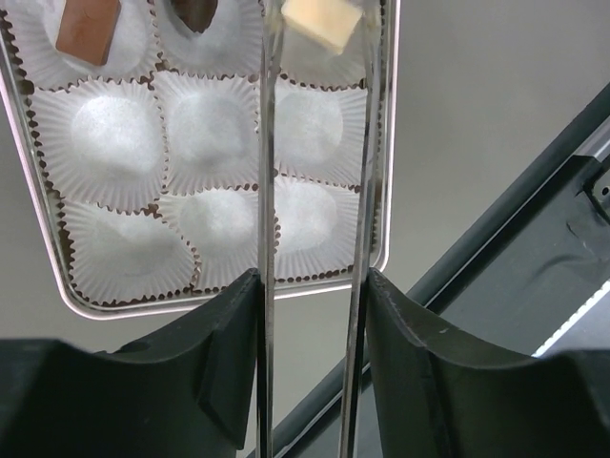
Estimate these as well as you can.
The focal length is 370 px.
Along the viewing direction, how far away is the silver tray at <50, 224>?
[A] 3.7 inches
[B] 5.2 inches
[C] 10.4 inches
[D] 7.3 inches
[D] 7.3 inches
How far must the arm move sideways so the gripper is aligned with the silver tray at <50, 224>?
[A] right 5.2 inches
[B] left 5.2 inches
[B] left 5.2 inches
